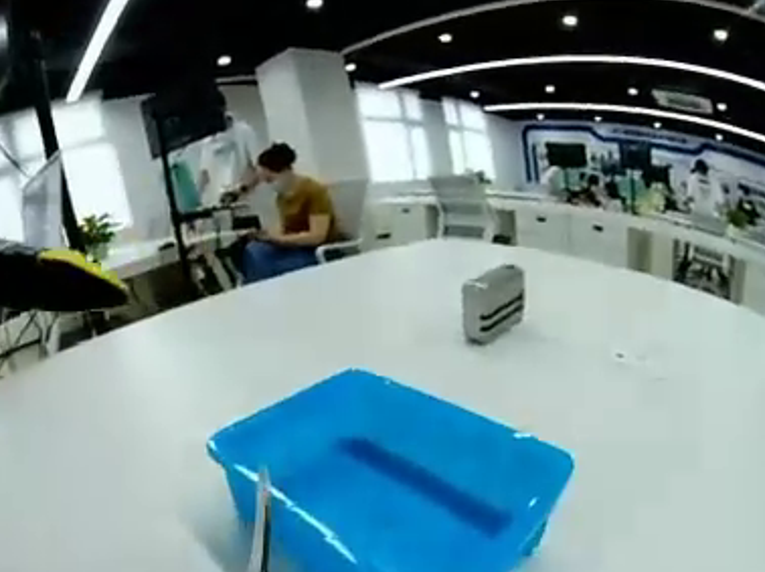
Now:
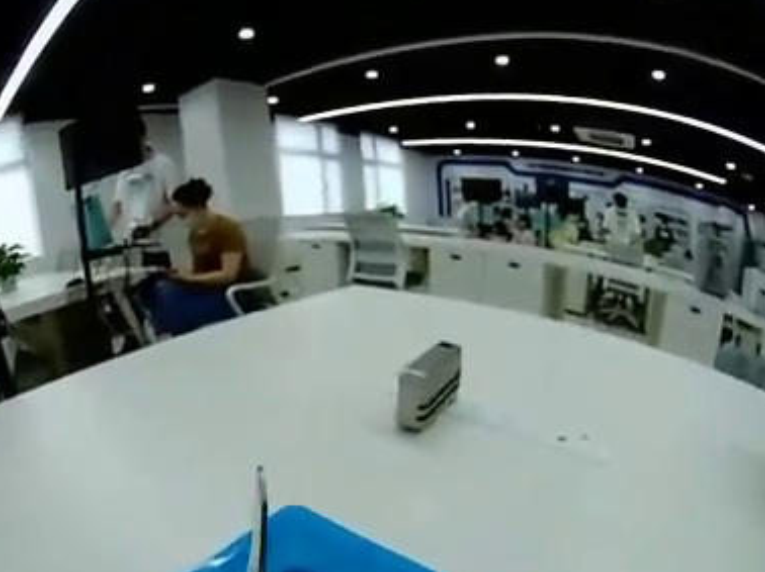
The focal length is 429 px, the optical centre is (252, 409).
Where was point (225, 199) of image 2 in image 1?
[311, 163]
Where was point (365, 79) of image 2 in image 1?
[439, 43]
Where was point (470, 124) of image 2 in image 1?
[550, 88]
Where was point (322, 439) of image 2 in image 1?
[392, 348]
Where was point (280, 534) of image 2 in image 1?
[339, 398]
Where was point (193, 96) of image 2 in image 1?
[270, 65]
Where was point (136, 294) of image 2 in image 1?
[228, 257]
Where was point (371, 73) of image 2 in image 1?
[444, 37]
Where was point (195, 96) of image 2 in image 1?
[272, 65]
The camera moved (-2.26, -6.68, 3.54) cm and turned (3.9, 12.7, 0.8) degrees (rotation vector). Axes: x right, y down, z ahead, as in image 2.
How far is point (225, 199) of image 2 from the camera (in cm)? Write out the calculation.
Same point in image 1: (311, 163)
Lens distortion: too large to triangulate
Depth ≈ 359.2 cm
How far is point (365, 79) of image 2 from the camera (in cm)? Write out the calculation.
Same point in image 1: (439, 43)
Lens distortion: too large to triangulate
Depth ≈ 343.9 cm
